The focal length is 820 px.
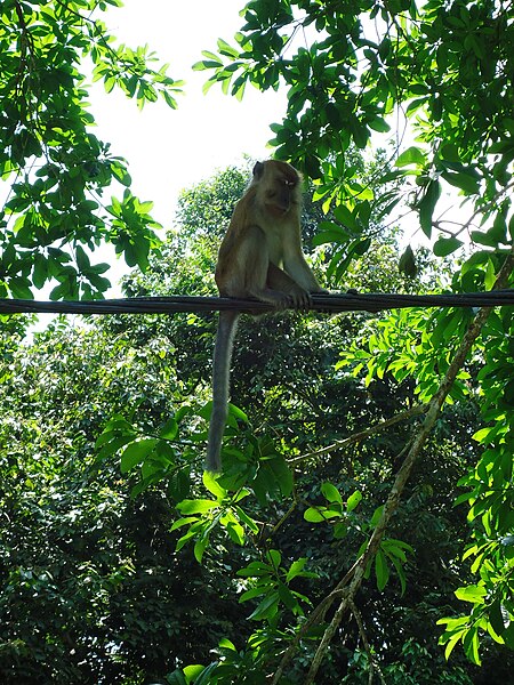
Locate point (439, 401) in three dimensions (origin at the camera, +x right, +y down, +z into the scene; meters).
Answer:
(0.80, 0.26, 3.58)

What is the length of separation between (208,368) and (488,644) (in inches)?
236

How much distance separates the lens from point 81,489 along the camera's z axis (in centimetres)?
934

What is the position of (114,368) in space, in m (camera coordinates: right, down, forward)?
(-1.76, 0.32, 10.16)

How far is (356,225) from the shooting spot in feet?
9.87

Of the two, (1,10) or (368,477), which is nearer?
(1,10)

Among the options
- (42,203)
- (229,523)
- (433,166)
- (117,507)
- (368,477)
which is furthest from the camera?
(368,477)

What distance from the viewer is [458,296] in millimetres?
2320

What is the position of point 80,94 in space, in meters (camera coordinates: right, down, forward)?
(-1.00, -1.41, 4.66)

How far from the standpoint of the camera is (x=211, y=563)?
32.3 ft

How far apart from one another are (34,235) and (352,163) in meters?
1.70

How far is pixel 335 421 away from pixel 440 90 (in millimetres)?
9059

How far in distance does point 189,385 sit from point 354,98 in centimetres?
876

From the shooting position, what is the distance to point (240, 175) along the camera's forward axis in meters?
18.9

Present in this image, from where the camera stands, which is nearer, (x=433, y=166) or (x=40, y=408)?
(x=433, y=166)

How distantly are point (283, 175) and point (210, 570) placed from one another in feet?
21.3

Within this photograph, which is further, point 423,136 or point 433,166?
point 423,136

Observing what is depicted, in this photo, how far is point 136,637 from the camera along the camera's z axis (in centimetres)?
916

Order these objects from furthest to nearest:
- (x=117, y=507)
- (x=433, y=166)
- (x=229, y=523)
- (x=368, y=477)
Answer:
1. (x=368, y=477)
2. (x=117, y=507)
3. (x=229, y=523)
4. (x=433, y=166)

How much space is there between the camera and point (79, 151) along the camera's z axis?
4309mm

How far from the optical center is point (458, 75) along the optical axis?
150 inches

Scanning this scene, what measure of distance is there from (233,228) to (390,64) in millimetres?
1125

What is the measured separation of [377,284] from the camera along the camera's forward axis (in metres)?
13.1
